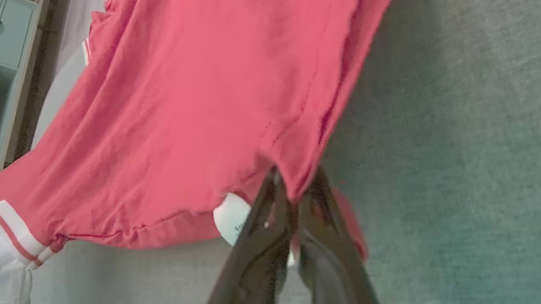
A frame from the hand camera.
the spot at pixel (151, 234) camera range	0.233 meters.
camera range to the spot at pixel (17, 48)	2.097 meters.
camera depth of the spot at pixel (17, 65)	2.076 meters.
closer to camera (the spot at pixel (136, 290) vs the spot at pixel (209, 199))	The spot at pixel (209, 199).
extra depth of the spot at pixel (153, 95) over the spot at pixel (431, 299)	0.144 meters.
